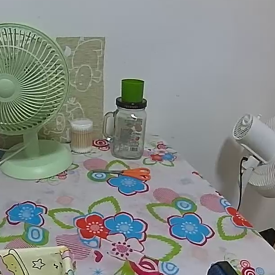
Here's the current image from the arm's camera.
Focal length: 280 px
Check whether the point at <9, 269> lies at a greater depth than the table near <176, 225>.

No.

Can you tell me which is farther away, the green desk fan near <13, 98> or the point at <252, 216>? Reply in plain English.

Between the green desk fan near <13, 98> and the point at <252, 216>, the more distant from the lens is the point at <252, 216>.

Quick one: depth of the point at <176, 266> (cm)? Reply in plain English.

The point at <176, 266> lies at roughly 37.4 cm from the camera.

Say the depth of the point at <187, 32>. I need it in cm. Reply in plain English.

The estimated depth of the point at <187, 32> from the camera is 76.6 cm.

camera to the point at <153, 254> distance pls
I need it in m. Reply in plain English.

The camera is separated from the point at <153, 254> by 0.395 m.

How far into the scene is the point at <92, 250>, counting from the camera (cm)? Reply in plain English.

The z-distance from the camera to the point at <92, 250> is 38.8 cm.

